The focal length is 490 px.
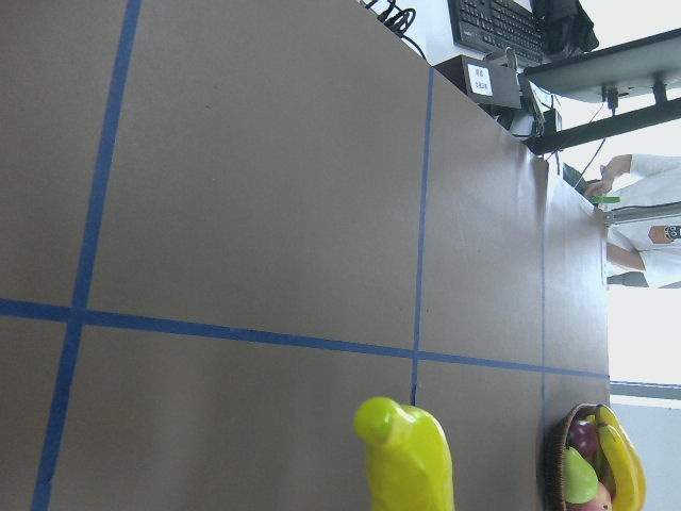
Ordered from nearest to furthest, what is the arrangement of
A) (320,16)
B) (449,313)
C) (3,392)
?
(3,392) < (320,16) < (449,313)

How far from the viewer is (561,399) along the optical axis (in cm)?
93.4

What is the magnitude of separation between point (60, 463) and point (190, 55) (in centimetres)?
31.9

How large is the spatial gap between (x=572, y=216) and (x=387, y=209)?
65.3 centimetres

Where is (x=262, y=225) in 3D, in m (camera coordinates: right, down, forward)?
(-0.071, -0.029, 0.449)

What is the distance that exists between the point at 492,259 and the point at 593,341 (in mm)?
489

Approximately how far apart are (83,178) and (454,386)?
516 mm

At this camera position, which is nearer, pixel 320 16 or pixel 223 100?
pixel 223 100

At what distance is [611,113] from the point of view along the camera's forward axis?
104.8cm

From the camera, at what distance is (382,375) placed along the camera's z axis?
556 mm

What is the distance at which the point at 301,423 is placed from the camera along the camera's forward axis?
1.524 ft

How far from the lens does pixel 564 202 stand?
103.4cm

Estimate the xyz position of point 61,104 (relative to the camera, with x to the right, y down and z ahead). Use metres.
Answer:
(-0.189, -0.103, 0.333)

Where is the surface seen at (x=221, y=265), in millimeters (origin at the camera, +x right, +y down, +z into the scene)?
(-100, 7, 415)

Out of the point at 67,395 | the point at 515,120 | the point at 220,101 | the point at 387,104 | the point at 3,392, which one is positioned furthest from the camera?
the point at 515,120

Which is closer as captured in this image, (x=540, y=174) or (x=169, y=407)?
(x=169, y=407)

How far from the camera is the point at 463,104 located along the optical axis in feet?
2.449

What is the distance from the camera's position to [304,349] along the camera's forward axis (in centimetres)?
47.4

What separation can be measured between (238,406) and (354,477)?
17.1 cm

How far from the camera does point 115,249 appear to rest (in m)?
0.352

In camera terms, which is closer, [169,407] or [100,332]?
[100,332]

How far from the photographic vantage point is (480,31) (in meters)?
1.035

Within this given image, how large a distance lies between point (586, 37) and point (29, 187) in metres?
1.402
